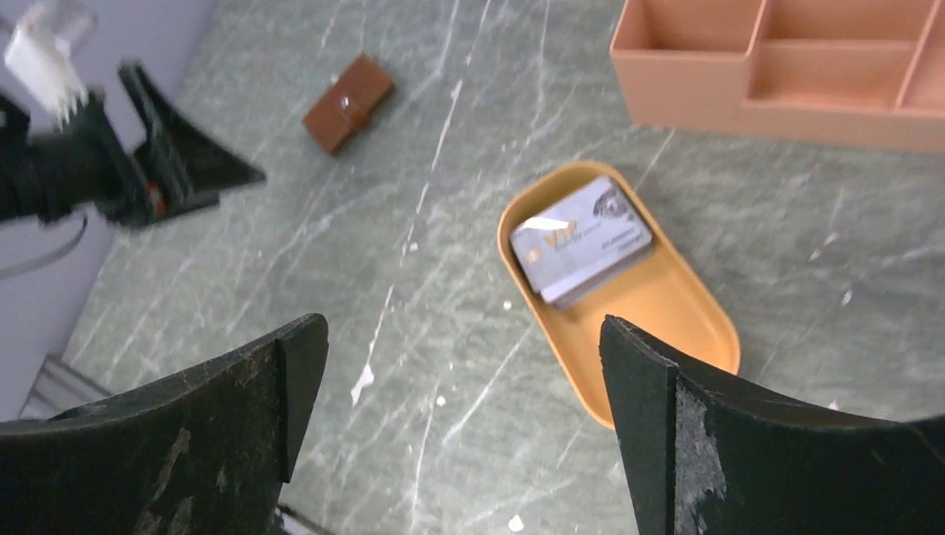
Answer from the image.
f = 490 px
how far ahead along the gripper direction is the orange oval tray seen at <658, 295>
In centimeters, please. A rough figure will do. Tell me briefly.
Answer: The orange oval tray seen at <658, 295>: 12 centimeters.
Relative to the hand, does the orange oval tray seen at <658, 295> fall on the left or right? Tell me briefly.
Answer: Right, I think.
